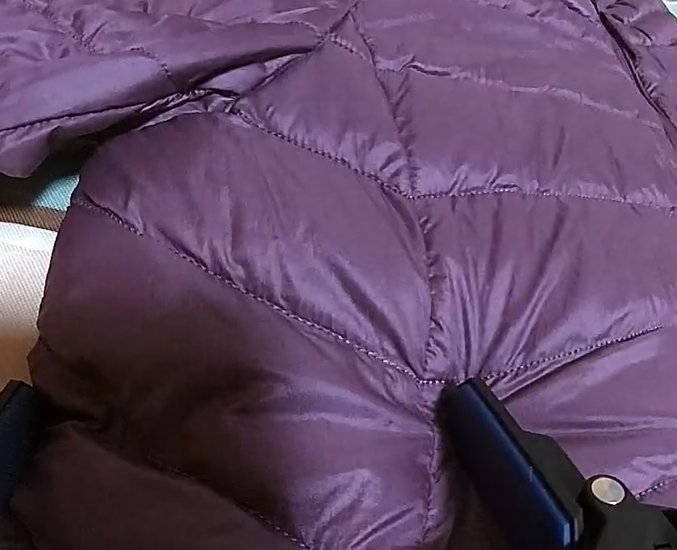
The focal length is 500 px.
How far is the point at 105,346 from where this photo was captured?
9.4 centimetres

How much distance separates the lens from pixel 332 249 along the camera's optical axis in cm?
11.0

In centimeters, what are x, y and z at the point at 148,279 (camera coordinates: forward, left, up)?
(9.9, 3.9, -0.1)

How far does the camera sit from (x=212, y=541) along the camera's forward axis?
0.254 ft

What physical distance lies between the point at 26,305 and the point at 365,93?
0.12 m

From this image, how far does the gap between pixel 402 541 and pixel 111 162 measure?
114 millimetres

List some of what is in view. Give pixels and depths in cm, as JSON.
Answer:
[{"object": "jacket", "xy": [410, 194], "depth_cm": 12.5}]

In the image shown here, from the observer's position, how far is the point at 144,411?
3.54 inches

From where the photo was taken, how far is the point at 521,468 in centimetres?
8.2

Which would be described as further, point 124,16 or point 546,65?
point 546,65

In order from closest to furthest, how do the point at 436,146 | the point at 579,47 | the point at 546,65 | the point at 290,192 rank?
the point at 290,192
the point at 436,146
the point at 546,65
the point at 579,47

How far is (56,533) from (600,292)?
0.14 meters

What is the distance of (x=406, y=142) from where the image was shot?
0.14 meters

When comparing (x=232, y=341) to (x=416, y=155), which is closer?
(x=232, y=341)

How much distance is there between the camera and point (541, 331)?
11.2 cm

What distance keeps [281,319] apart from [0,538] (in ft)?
0.26

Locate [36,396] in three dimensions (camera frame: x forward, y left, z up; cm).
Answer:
(9.2, 6.4, -2.8)

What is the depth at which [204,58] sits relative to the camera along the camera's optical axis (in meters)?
0.13
